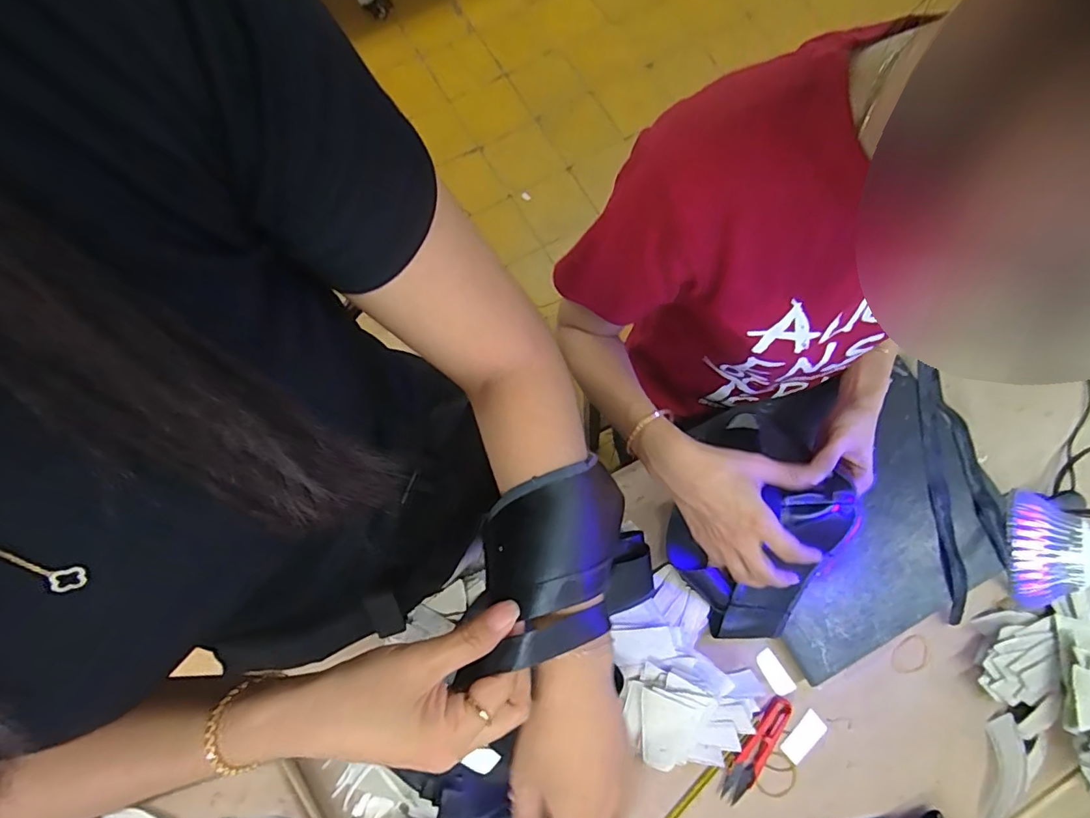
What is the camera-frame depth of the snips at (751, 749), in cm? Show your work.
Edges: (788, 700), (724, 798)
Real span across the view ≈ 12.5 cm
Span in the image = √((788 − 724)² + (798 − 700)²) = 117 px
Focal length ≈ 520 px
Depth = focal length × real span / span in the image = 520 × 12.5 / 117 = 55.6 cm
